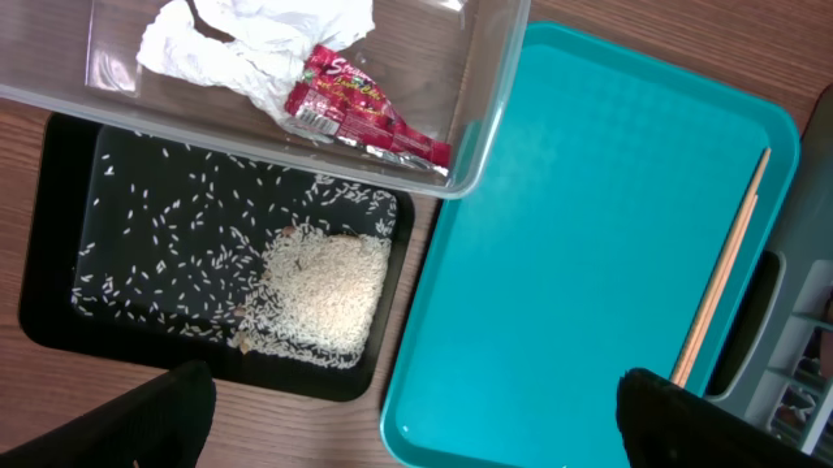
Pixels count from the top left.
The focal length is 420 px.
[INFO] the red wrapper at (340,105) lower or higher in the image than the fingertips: higher
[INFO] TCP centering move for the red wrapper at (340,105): 2 inches left, 1 inch up
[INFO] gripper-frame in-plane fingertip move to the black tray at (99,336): 11 inches left, 6 inches down
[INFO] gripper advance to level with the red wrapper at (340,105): 10 inches
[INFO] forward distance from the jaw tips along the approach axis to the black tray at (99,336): 8 inches
